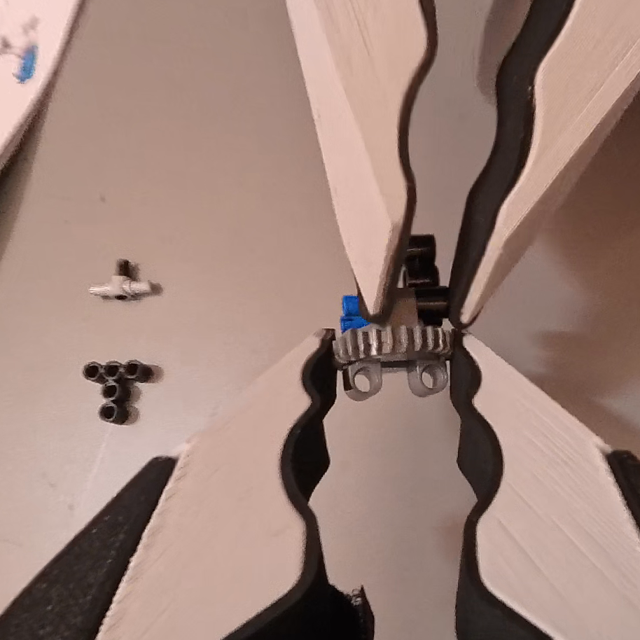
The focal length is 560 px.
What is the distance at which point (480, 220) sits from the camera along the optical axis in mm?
109

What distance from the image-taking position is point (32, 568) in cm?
21.5

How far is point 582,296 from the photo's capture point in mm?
199

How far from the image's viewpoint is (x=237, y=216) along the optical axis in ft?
0.809

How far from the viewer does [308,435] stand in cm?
10.0

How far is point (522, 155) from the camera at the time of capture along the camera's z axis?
0.334 feet

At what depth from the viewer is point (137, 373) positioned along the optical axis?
227 millimetres

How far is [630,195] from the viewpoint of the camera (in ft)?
0.683
